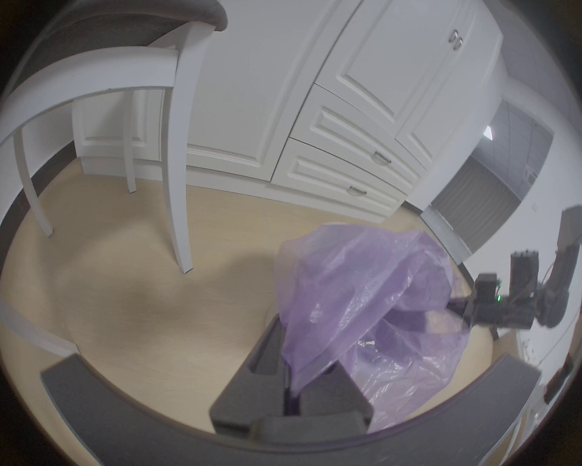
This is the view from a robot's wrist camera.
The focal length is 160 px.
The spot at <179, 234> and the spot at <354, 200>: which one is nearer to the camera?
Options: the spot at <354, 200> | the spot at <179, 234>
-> the spot at <179, 234>
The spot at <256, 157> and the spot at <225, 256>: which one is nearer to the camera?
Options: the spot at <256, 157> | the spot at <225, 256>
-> the spot at <225, 256>
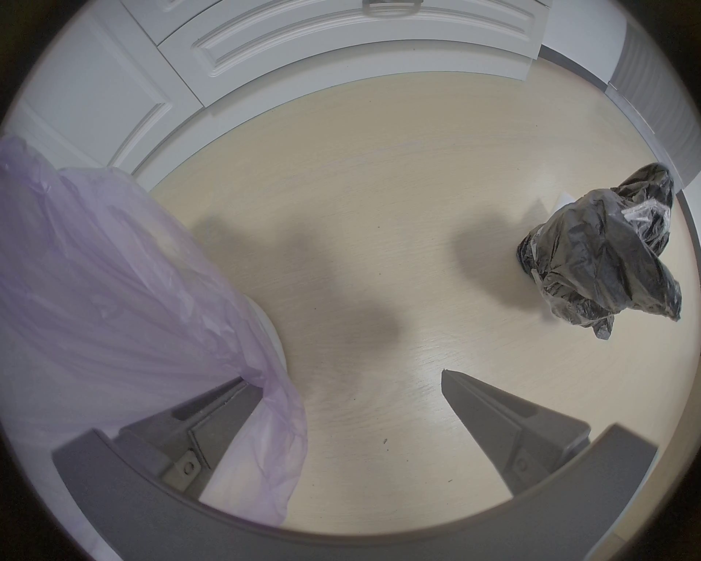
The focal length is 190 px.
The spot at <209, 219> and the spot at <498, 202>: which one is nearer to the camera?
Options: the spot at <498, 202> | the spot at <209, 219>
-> the spot at <498, 202>
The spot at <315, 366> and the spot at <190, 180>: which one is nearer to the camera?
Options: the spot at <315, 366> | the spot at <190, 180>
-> the spot at <315, 366>
